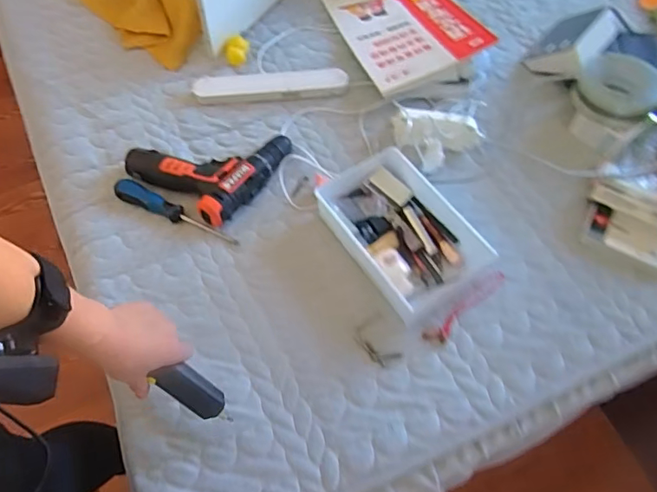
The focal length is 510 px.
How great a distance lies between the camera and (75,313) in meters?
0.395

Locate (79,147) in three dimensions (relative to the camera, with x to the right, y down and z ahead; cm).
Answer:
(-38.6, -15.3, 79.0)

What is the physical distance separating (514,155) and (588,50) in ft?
0.727

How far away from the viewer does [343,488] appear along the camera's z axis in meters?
0.573

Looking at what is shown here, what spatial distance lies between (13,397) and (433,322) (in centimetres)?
48.4

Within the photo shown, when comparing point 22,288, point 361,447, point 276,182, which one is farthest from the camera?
point 276,182

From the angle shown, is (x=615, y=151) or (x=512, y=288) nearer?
(x=512, y=288)

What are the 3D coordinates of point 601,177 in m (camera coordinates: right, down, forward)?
(0.400, -0.101, 0.746)

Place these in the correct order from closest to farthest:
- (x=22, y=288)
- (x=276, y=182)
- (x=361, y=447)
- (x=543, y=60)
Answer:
(x=22, y=288)
(x=361, y=447)
(x=276, y=182)
(x=543, y=60)

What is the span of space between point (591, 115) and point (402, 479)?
60.7 cm

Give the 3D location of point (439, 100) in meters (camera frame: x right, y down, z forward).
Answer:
(0.187, -0.245, 0.854)

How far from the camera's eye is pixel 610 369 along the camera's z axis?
2.118 feet

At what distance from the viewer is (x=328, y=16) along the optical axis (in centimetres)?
94.3

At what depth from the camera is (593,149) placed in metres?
0.809

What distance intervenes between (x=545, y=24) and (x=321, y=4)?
42.0 centimetres

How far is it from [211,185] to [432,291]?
34.5cm

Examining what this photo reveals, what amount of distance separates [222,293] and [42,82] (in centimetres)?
48.8

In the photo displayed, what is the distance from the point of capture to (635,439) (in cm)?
143.9

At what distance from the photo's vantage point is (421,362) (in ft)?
2.126

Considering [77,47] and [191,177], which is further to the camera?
[77,47]

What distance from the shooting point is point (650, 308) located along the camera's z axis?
2.231 ft

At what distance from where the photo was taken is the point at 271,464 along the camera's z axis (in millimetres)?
582

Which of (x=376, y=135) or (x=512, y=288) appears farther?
(x=376, y=135)
